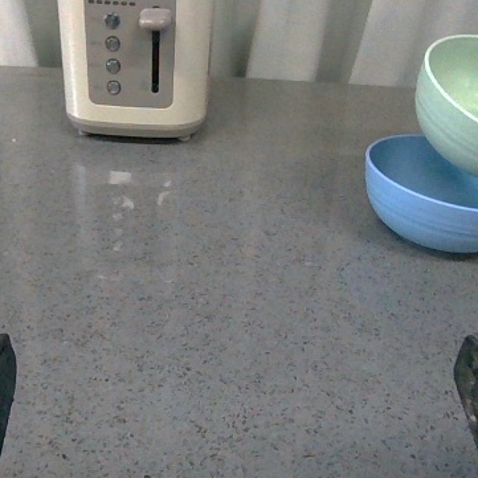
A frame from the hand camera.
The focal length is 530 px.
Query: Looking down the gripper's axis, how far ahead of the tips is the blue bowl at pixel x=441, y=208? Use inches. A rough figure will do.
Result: 10 inches or so.
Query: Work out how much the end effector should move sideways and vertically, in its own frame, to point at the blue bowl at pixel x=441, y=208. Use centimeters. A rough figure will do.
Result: Shift 17 centimeters to the right and 9 centimeters down.
